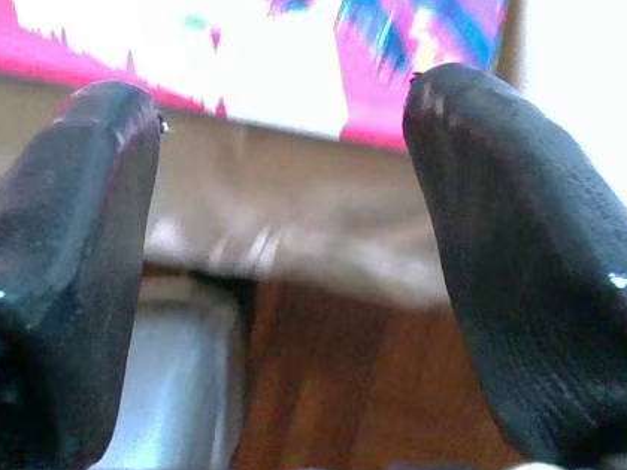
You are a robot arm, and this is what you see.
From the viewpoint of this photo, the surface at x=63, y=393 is 6.0 cm away.
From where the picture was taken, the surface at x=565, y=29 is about 23.1 cm away.
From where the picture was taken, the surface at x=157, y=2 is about 21.2 cm away.
